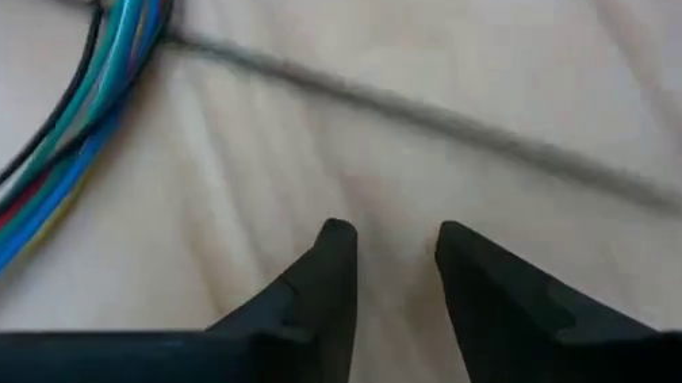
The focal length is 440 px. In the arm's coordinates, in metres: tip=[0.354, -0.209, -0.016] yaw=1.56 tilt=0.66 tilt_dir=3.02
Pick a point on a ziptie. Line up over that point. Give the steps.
Ziptie: at (440, 119)
Going straight down, the gripper lands at: (403, 240)
Offset right in the image ≈ 0.005 m
Offset up in the image ≈ 0.024 m
Image right, in the arm's axes = (cos(yaw), sin(yaw)) = (cos(1.56), sin(1.56)) = (0.011, 1.000)
Image up, in the arm's axes = (-sin(yaw), cos(yaw)) = (-1.000, 0.011)
Move = offset right × image right + offset up × image up = 0.005 × (0.011, 1.000) + 0.024 × (-1.000, 0.011) = (-0.024, 0.005) m
Target = tip + move = (0.354, -0.209) + (-0.024, 0.005) = (0.330, -0.204) m
Distance to move = √((-0.024)² + 0.005²) = 0.025 m
Lined up before the move (within 0.02 m)? 0.025 ≥ 0.02, so no
